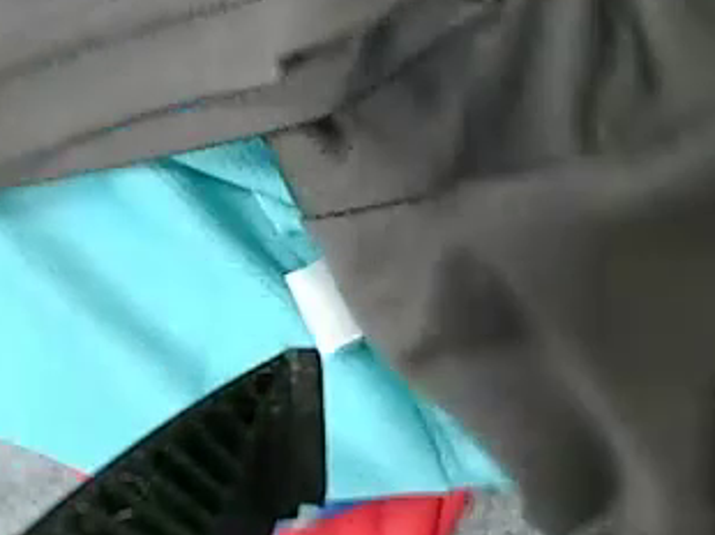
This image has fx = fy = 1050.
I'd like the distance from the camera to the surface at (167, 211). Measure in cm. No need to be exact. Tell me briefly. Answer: It's 19 cm away.
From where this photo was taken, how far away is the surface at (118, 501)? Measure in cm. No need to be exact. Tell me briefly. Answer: It's 10 cm away.
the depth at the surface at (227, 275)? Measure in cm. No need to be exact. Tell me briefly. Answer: Roughly 19 cm.
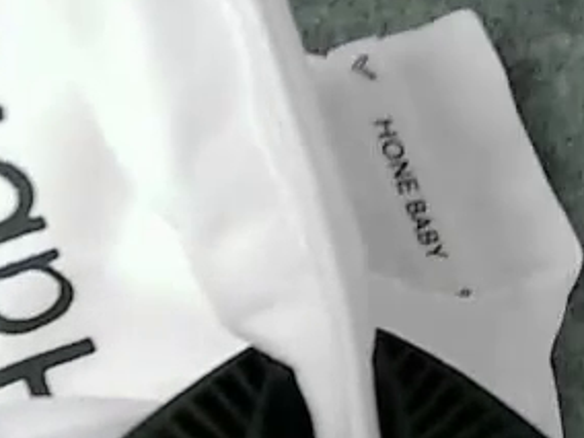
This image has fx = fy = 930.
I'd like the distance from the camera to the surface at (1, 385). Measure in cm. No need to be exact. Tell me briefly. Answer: It's 16 cm away.
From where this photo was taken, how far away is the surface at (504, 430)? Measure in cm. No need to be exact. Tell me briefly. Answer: It's 11 cm away.
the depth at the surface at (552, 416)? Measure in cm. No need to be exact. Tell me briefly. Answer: Roughly 17 cm.
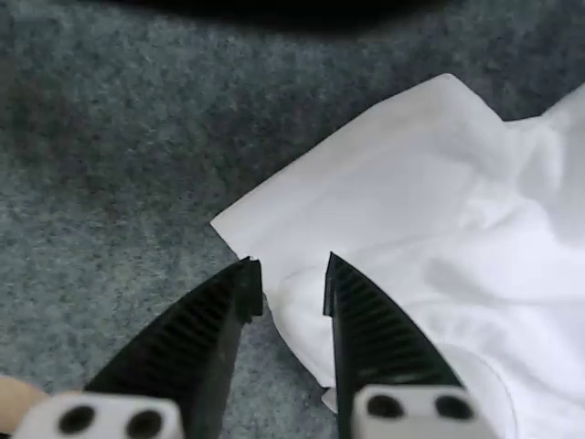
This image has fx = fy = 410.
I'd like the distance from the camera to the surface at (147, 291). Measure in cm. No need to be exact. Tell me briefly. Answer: It's 17 cm away.
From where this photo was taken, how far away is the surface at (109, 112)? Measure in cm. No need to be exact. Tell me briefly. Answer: It's 15 cm away.
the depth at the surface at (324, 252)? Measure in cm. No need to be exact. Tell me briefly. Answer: Roughly 18 cm.
